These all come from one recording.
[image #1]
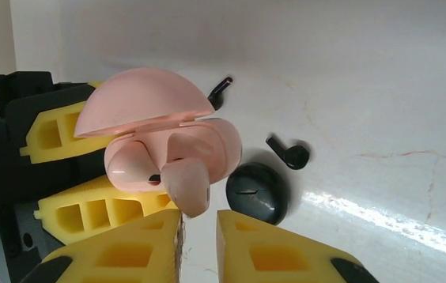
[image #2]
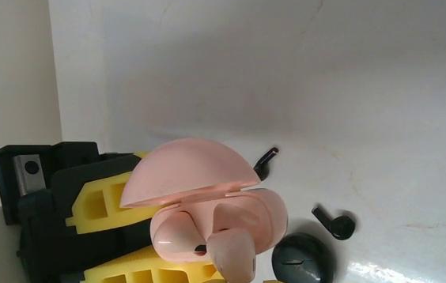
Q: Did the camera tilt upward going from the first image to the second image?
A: Yes
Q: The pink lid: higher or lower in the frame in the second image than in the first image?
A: Lower
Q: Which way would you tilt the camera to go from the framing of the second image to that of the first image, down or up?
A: Down
